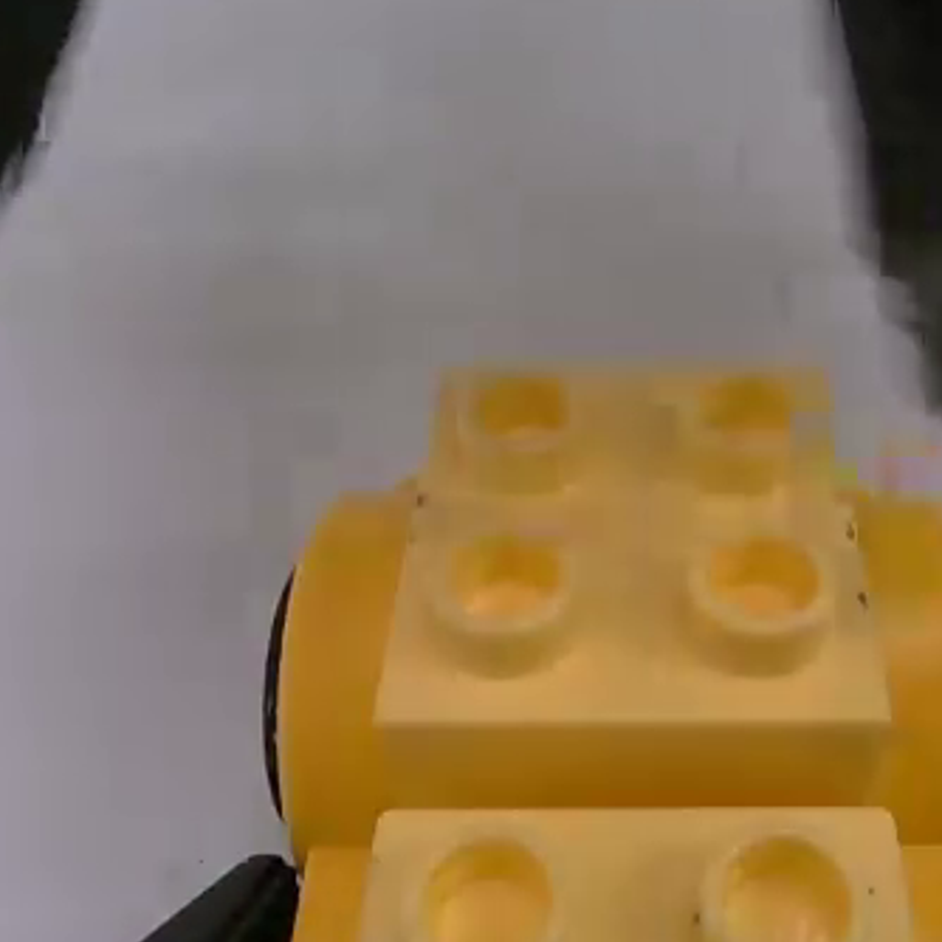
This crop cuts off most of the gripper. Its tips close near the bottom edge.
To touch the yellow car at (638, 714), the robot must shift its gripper 0 centimeters to the left, 3 centimeters up and 1 centimeter back.
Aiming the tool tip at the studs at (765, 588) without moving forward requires 1 centimeter to the right and 3 centimeters up.
